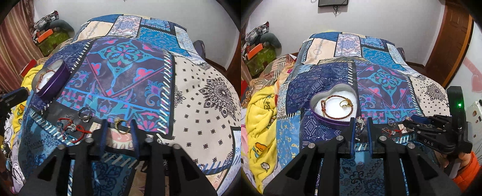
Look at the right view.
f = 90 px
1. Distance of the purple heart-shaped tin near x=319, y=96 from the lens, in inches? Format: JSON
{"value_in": 7}
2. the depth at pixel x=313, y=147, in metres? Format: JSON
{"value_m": 0.06}
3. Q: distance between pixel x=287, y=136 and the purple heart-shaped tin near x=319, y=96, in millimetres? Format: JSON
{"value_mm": 126}
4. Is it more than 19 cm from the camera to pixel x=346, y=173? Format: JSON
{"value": false}
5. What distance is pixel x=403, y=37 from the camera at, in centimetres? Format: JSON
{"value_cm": 130}
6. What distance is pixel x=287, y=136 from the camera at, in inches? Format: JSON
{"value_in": 6}
